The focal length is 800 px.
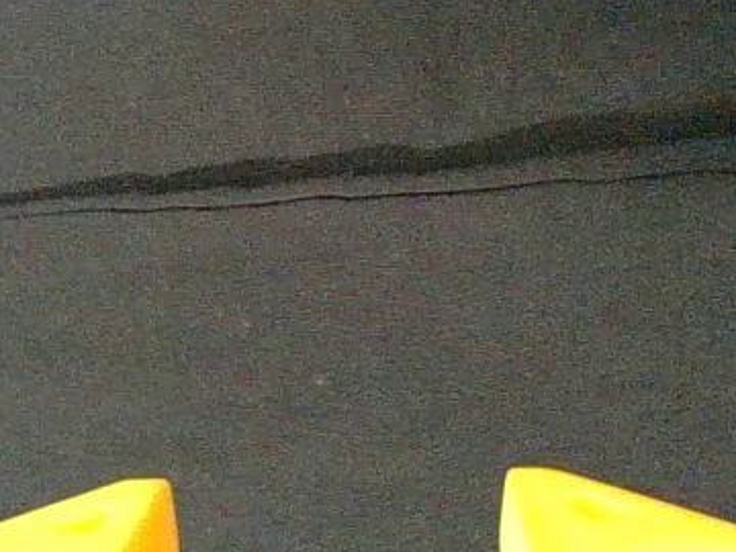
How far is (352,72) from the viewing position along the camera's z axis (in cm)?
16.0

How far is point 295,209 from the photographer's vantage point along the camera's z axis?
17.5 cm

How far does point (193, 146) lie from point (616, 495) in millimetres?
128

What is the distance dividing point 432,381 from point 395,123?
55mm

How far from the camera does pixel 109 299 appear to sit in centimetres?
20.7

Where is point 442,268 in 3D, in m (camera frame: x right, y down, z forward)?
(0.015, -0.002, 0.164)

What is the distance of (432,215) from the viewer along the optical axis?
162 millimetres

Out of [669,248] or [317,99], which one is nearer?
[669,248]

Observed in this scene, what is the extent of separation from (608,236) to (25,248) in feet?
0.502

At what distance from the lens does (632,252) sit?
0.147m

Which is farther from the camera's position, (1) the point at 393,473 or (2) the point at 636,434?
(1) the point at 393,473

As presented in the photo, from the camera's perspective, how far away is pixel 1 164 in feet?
0.691

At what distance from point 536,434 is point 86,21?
0.139m

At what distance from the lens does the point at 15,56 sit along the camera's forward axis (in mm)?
198

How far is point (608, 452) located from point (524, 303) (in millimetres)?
33

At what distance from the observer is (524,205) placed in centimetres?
15.3

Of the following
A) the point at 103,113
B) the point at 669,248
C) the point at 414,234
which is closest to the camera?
the point at 669,248

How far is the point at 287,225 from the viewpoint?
177 millimetres

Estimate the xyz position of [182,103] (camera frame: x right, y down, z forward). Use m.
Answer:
(-0.043, -0.040, 0.180)

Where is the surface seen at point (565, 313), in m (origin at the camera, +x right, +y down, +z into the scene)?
(0.038, 0.007, 0.156)

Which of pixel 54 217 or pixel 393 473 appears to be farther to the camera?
pixel 54 217

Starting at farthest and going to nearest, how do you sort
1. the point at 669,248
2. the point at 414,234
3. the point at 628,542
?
the point at 414,234 > the point at 669,248 > the point at 628,542

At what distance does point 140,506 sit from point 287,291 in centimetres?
10.1
